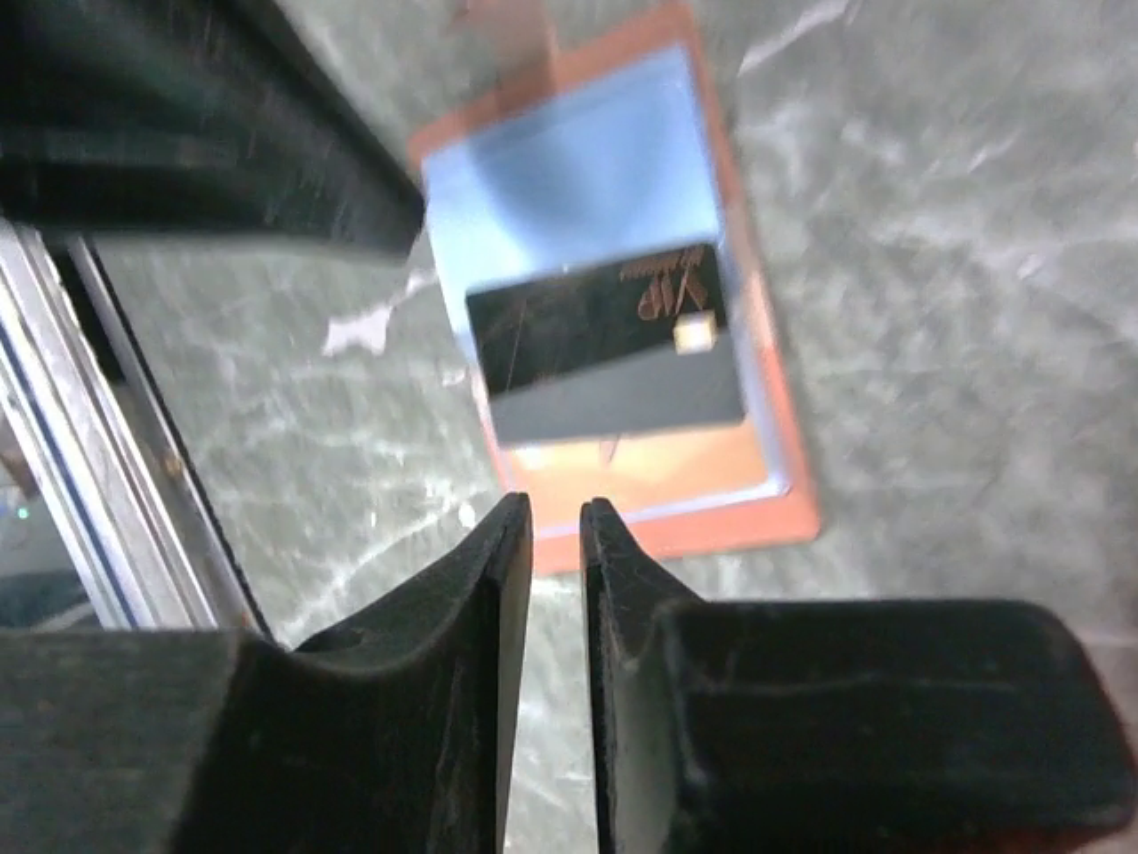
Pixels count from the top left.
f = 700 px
1. Could you tell me whether the black VIP card would fit into a gap 0.1 metres wide? (yes/no)
Yes.
2. depth of the black VIP card
0.226 metres.
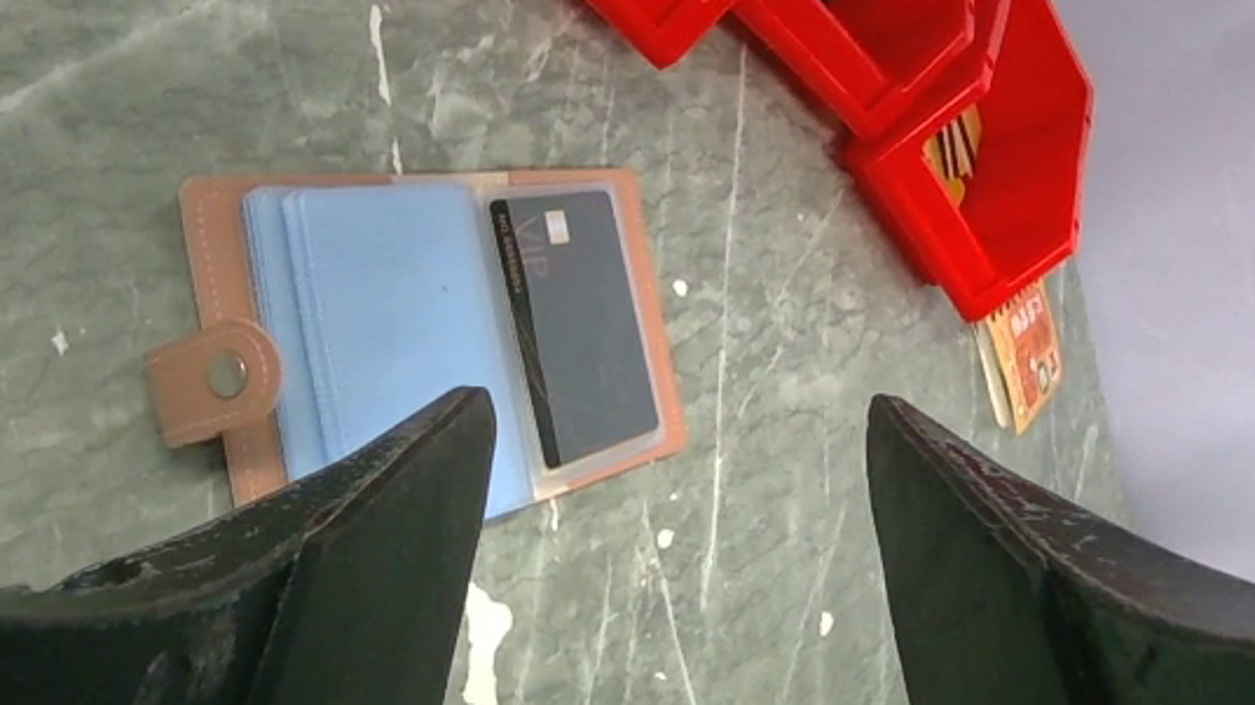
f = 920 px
3. depth of the black VIP card
0.301 metres.
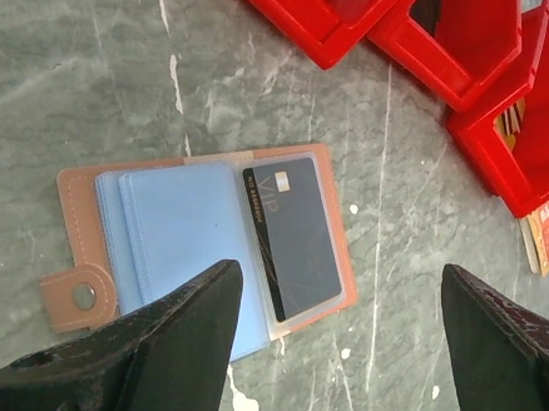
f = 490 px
4. depth of the black VIP card
0.279 metres.
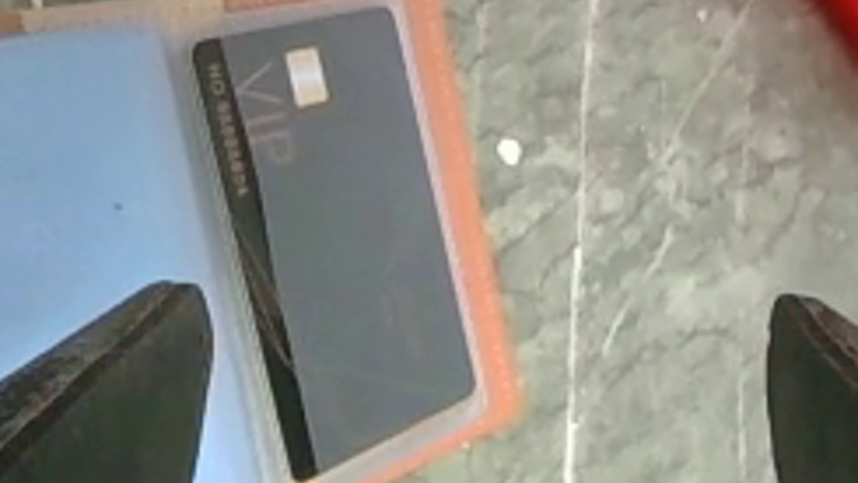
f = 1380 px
5. depth of the black VIP card
0.270 metres.
